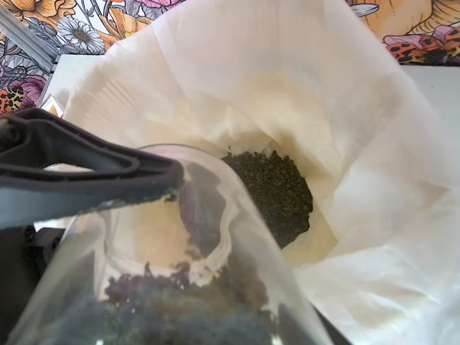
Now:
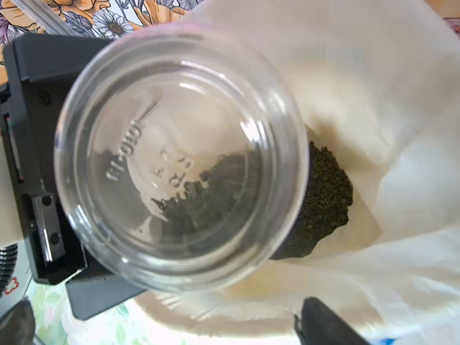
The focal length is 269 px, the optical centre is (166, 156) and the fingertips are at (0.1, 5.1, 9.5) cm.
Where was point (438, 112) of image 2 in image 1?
[380, 129]
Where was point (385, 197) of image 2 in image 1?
[339, 206]
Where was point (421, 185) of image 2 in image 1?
[368, 197]
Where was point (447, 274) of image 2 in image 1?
[391, 289]
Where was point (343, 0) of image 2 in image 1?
[294, 20]
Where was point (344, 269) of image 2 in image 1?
[303, 283]
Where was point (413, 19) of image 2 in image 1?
[354, 41]
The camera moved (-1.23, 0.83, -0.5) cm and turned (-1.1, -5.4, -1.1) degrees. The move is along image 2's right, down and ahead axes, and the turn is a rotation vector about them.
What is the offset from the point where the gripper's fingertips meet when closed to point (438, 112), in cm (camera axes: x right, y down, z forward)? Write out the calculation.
Match in image 1: (380, 129)
Lens distortion: small
With the camera's turn undone = (380, 129) rotated by (1.1, 5.4, 1.1) degrees = (426, 126)
Parallax in y = 126 - 112 = 14 px
Pixels from centre = 126 - 156 = -30 px
Depth = (focal length * move down - pixels from centre * move ahead) / parallax = (269 * 0.83 - (-30) * (-0.5)) / 14 = (223.27 - 15) / 14 = 208.27 / 14 = 14.9 cm
Right of the camera = (x - centre x) * depth / focal length = (438 - 166) * 14.9 / 269 = 15.1 cm
Down from the camera = (y - centre y) * depth / focal length = (112 - 156) * 14.9 / 269 = -2.4 cm
From the fingertips = (right, down, depth) - fingertips = (15.1, -2.4, 14.9) - (0.1, 5.1, 9.5) = (15.0, -7.5, 5.4) cm
If I closed now, would that point be between the fingertips? no
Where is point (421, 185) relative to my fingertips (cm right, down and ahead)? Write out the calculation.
Match in image 1: (368, 197)
Lens distortion: small
With the camera's turn undone = (368, 197) rotated by (1.1, 5.4, 1.1) degrees = (409, 199)
Parallax in y = 199 - 185 = 14 px
Pixels from centre = 199 - 156 = 43 px
Depth = (focal length * move down - pixels from centre * move ahead) / parallax = (269 * 0.83 - 43 * (-0.5)) / 14 = (223.27 - (-21.5)) / 14 = 244.77 / 14 = 17.5 cm
Right of the camera ~ 16.6 cm
Down from the camera ~ 1.7 cm
From the fingertips = (right, down, depth) - fingertips = (16.6, 1.7, 17.5) - (0.1, 5.1, 9.5) = (16.5, -3.4, 8.0) cm
If I closed now, would that point be between the fingertips? no
